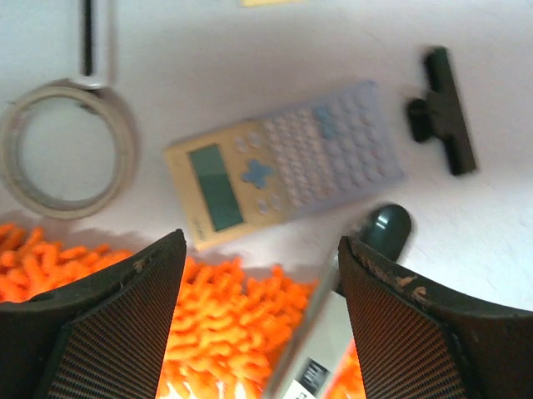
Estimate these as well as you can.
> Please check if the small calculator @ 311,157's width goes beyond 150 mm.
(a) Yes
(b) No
(b) No
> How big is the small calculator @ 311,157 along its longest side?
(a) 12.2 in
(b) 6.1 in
(b) 6.1 in
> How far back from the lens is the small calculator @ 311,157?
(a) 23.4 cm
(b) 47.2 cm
(a) 23.4 cm
